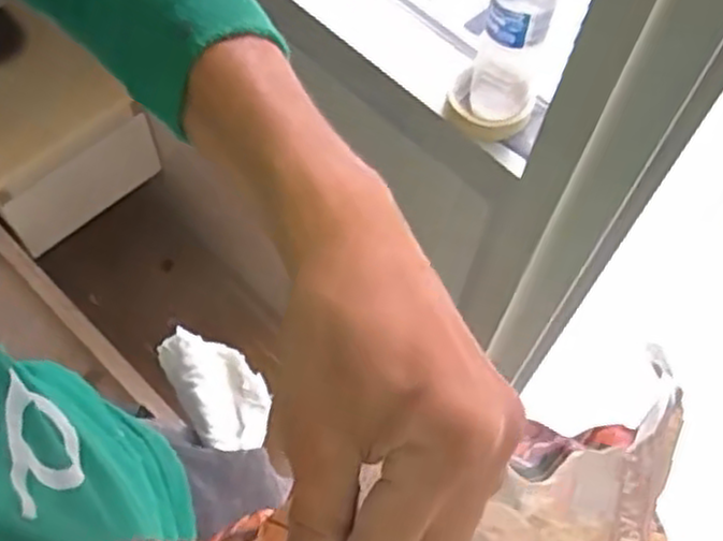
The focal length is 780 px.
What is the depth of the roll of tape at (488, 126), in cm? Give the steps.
Edge pixels: (448, 92), (525, 128)
Real size ≈ 9.3 cm
Size in pixels = √((525 - 448)² + (128 - 92)²) = 85 px
Depth = focal length × real size / size in pixels = 780 × 9.3 / 85 = 85.3 cm
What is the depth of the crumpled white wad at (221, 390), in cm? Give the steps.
Edge pixels: (181, 325), (239, 453)
Real size ≈ 11.9 cm
Size in pixels = √((239 - 181)² + (453 - 325)²) = 141 px
Depth = focal length × real size / size in pixels = 780 × 11.9 / 141 = 65.8 cm
